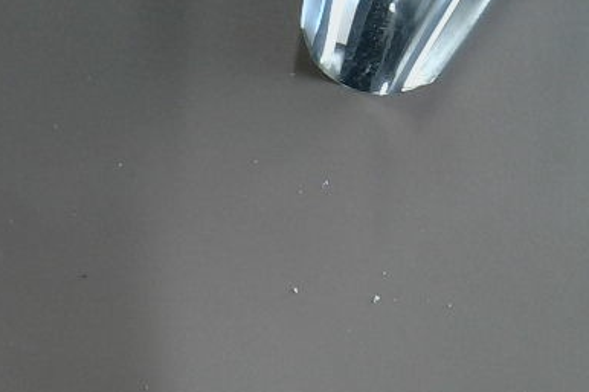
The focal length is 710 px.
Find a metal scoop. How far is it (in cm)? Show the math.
Pixel: (403, 8)
Edge pixels: (299, 17), (479, 17)
Size in pixels = 479 - 299 = 180 px
Real size ≈ 8.1 cm
Depth = focal length * real size / size in pixels = 710 * 8.1 / 180 = 31.9 cm
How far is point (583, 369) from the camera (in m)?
0.36
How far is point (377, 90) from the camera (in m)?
0.33
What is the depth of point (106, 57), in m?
0.34
